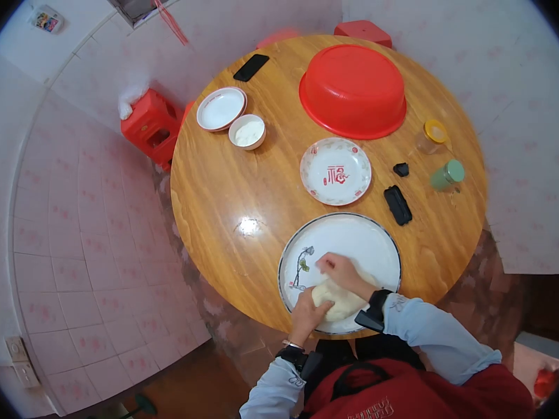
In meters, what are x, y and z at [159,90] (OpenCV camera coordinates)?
(-0.902, -0.893, 1.251)

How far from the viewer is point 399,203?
1.819 ft

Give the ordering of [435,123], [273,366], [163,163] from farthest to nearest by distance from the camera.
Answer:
[163,163], [435,123], [273,366]

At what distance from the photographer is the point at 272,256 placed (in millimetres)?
612

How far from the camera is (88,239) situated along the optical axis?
777 millimetres

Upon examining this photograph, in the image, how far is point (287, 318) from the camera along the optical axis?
0.572 m

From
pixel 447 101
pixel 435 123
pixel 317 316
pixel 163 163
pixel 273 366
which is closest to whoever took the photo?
pixel 273 366

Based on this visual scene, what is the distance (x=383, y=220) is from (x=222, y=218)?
1.586 ft

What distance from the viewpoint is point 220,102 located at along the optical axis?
70.1 centimetres

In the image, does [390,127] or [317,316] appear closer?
[317,316]

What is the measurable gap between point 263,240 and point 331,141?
1.167 ft

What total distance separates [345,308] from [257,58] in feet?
3.187

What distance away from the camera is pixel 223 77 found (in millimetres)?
785

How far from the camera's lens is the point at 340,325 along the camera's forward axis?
1.724 ft

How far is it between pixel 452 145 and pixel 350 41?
2.113ft

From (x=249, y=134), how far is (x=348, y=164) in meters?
0.318

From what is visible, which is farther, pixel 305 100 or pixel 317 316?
pixel 305 100

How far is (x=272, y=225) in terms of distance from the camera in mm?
620

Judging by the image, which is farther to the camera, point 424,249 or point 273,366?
point 424,249

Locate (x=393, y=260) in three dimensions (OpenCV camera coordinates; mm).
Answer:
(313, 138, 519)

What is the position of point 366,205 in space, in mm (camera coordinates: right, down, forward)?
(252, -11, 592)

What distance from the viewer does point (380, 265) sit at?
1.766 feet

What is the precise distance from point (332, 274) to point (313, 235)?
13.3 centimetres
